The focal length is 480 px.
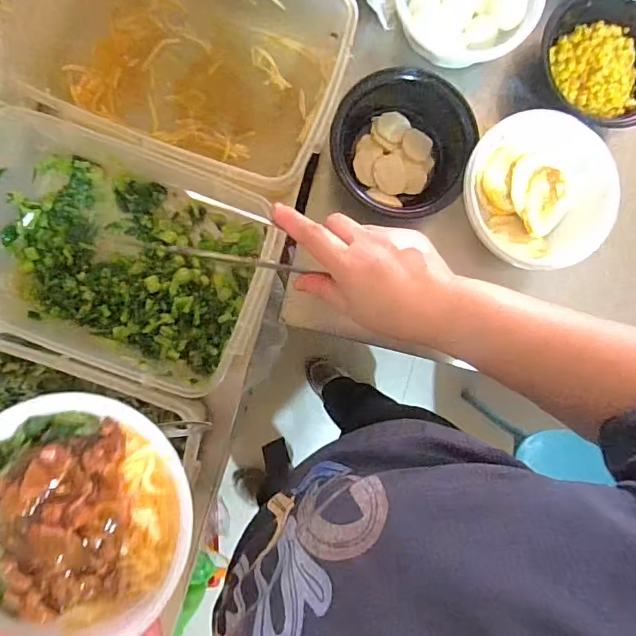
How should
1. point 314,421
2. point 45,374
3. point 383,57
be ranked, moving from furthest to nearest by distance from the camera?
point 314,421, point 383,57, point 45,374

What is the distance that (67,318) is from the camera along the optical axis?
531 mm

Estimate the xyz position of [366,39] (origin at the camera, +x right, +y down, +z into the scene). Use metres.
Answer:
(0.061, -0.349, 0.589)

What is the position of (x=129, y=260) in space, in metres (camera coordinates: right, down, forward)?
(-0.217, -0.067, 0.543)

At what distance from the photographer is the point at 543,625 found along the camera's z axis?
19.0 cm

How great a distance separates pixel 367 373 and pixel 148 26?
0.944 metres

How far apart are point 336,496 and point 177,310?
31.4cm

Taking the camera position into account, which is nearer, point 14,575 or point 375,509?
point 375,509

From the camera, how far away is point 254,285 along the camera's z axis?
0.455 meters

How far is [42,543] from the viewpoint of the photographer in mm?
295

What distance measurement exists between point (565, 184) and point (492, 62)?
0.169m

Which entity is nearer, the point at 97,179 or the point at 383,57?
the point at 97,179

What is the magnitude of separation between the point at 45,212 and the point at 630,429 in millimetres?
585

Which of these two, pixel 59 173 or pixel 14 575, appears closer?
pixel 14 575

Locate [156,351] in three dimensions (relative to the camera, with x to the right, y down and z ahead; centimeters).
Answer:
(-17.8, 3.5, 52.3)

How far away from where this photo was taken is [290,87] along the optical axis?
54.5cm

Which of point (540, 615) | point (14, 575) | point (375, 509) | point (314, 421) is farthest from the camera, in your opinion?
point (314, 421)

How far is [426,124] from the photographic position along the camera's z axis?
22.76 inches

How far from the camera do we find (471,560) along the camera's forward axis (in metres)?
0.222

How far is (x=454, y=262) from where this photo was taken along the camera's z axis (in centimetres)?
60.6

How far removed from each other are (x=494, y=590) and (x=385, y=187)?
46.2 centimetres

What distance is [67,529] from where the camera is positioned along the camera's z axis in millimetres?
293

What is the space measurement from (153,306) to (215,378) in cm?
12.1
